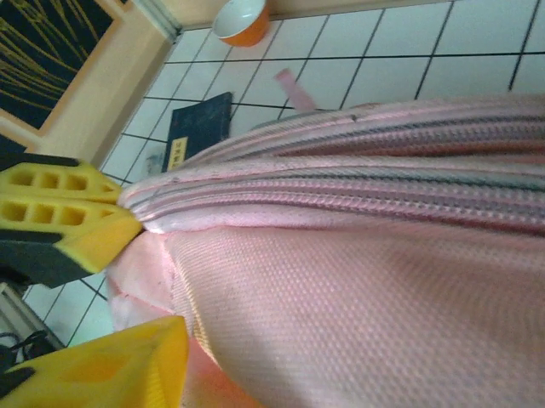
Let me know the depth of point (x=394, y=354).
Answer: 6.8 centimetres
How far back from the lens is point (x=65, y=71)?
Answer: 71.6 centimetres
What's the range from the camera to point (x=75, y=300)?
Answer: 59.5 centimetres
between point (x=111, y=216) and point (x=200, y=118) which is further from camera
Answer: point (x=200, y=118)
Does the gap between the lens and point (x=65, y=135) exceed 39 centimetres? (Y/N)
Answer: Y
